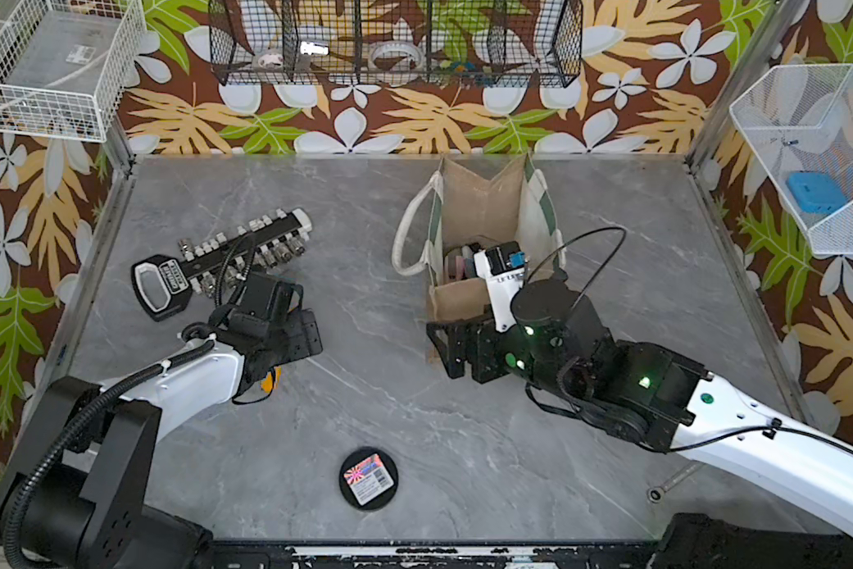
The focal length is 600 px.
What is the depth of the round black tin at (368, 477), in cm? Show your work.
Edges: (338, 477), (398, 477)
Actual span ≈ 8.2 cm
Apparent span = 398 - 338 = 60 px
Distance from the camera = focal length * actual span / apparent span = 600 * 8.2 / 60 = 82.0 cm
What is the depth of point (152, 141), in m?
1.233
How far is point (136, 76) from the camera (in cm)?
111.2
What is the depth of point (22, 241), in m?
0.922
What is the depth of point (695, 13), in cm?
101.0
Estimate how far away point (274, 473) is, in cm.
84.7
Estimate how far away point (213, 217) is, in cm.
113.3
